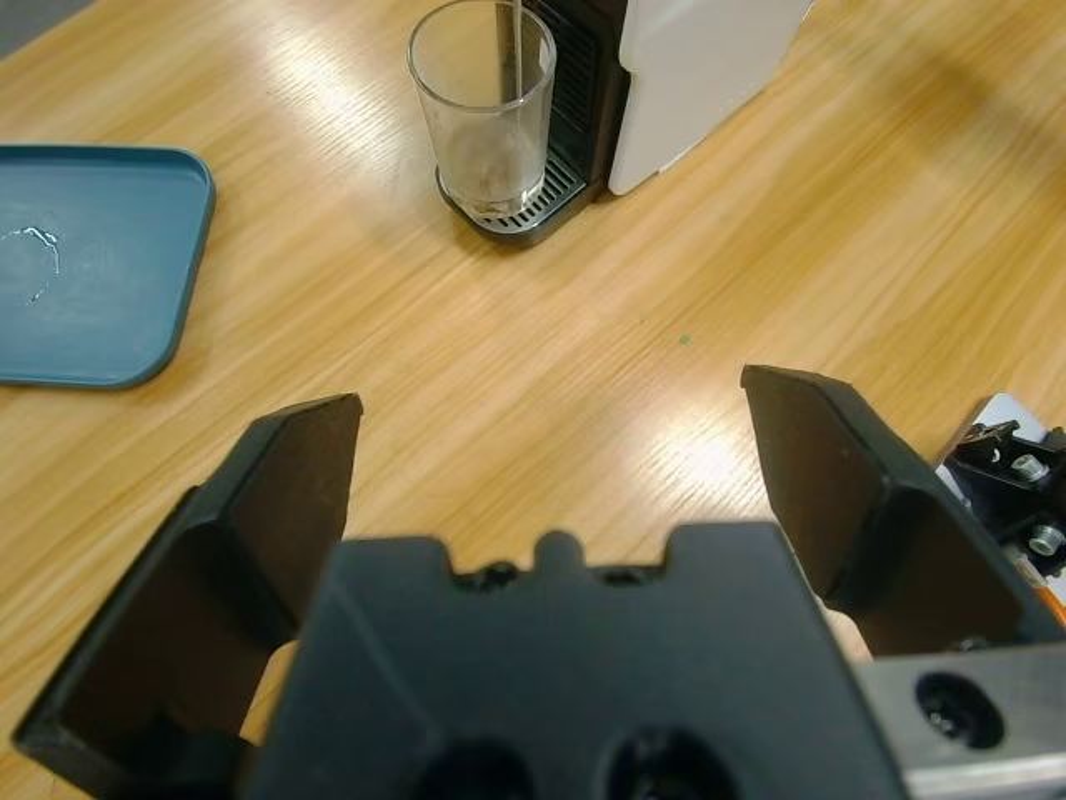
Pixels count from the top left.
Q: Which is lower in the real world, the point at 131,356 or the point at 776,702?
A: the point at 131,356
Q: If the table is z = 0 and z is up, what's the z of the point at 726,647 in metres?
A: 0.249 meters
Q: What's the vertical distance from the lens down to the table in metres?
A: 0.298 meters
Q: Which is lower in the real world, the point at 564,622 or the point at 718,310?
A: the point at 718,310
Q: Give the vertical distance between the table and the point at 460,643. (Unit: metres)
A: 0.246 meters
